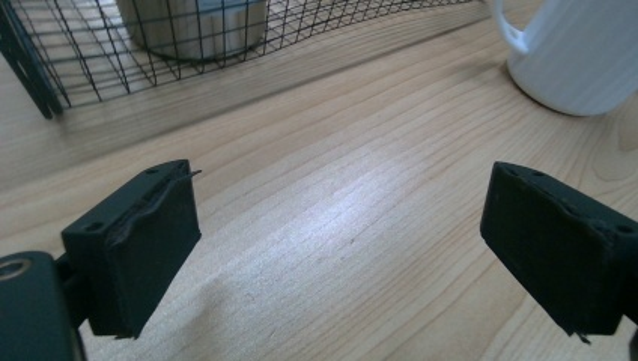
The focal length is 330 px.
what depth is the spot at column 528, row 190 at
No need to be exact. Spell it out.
seventy-seven millimetres
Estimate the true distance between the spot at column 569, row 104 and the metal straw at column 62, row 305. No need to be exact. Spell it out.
can't see any metal straw
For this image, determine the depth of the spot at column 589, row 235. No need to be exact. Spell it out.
sixty-three millimetres
